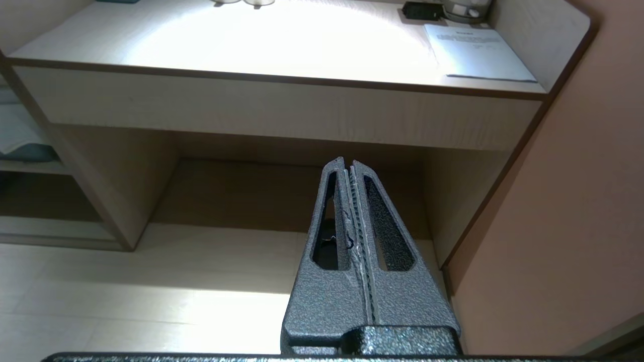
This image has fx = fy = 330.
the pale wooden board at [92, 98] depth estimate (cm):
73.3
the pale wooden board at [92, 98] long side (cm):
111.8
